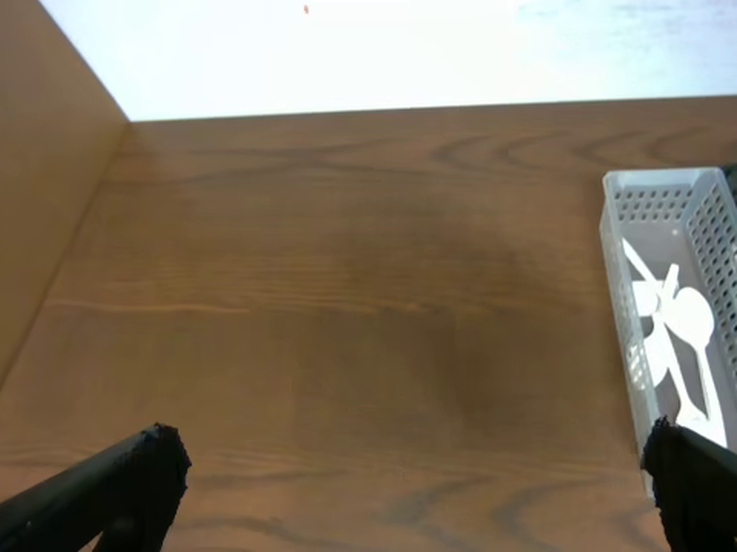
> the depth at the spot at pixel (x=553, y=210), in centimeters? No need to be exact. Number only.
63
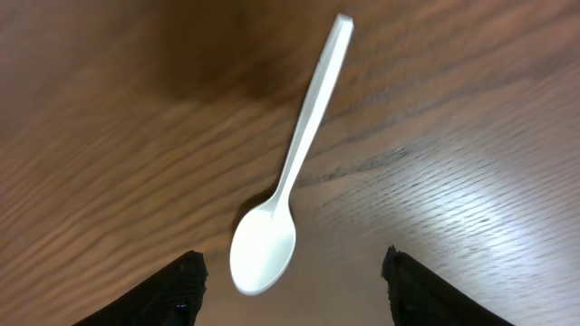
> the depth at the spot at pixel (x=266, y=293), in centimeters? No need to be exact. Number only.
21
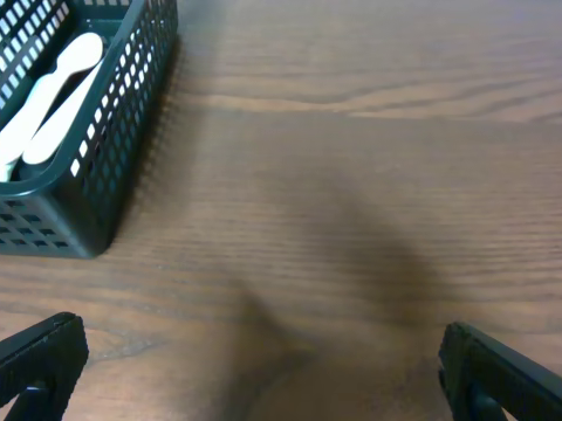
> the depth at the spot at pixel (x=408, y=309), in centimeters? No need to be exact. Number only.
21
